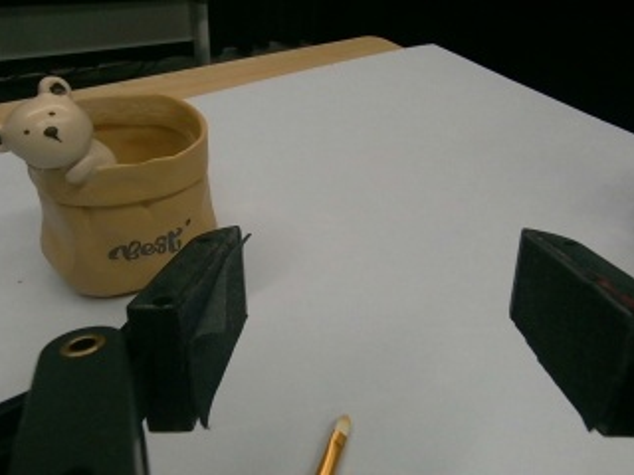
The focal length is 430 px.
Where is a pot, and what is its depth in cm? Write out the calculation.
Pixel: (125, 208)
Opposite edges: (42, 223), (189, 105)
Span in the image = √((189 - 42)² + (223 - 105)²) = 189 px
Physical span ≈ 8.8 cm
Distance = focal length × physical span / span in the image = 430 × 8.8 / 189 = 20.0 cm
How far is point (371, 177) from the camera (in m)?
0.333
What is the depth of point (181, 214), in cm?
20.6
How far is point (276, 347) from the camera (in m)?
0.211
